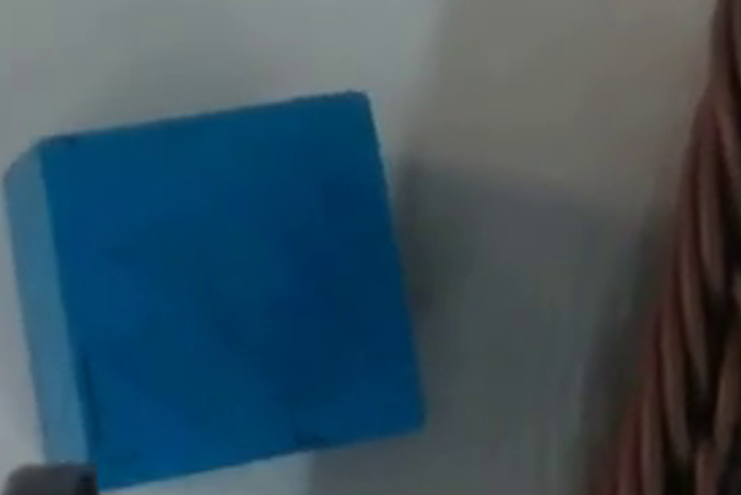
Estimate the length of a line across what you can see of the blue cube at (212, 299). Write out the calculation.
Real span ~ 4.8 cm
Endpoints: (182, 118), (240, 464)
Apparent span = sqrt((240 - 182)**2 + (464 - 118)**2) = 351 px
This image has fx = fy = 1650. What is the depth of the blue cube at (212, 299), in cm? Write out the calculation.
Distance = focal length * real span / apparent span = 1650 * 4.8 / 351 = 22.6 cm
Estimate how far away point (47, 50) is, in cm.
28.0
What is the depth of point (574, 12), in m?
0.298
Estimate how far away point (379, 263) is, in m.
0.234
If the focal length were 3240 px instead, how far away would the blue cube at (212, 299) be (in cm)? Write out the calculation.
Distance = focal length * real span / apparent span = 3240 * 4.8 / 351 = 44.3 cm
